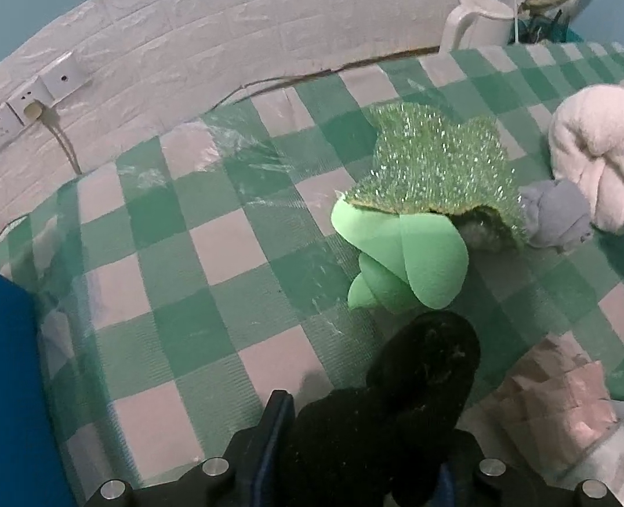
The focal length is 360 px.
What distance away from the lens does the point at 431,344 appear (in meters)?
0.087

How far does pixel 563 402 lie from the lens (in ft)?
0.317

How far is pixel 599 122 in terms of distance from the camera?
0.442 ft

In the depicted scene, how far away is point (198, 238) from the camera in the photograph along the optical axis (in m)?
0.172

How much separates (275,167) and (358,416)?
0.144m

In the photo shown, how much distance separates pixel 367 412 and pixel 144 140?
2.630 ft

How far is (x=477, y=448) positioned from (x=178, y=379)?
11.7 cm

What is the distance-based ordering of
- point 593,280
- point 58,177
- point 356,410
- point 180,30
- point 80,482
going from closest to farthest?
point 356,410, point 80,482, point 593,280, point 180,30, point 58,177

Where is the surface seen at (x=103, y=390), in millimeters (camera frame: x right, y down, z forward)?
(-93, 55, 128)

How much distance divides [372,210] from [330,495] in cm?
10.7

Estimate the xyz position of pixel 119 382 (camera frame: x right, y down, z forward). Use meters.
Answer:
(-0.085, 0.052, 0.130)

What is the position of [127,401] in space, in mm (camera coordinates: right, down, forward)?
(-80, 58, 126)

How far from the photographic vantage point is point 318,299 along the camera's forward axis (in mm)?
158

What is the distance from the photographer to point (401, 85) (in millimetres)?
210

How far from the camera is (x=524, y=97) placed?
216mm

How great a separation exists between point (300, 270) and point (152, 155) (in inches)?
4.47

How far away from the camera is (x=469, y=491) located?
61 mm

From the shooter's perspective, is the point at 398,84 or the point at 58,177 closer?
the point at 398,84

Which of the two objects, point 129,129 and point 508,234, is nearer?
point 508,234

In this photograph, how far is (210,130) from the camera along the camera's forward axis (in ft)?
0.637

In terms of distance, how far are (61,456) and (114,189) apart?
0.482 feet

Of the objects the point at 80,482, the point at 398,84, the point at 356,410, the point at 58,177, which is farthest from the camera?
the point at 58,177

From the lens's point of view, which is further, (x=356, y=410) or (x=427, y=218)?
(x=427, y=218)
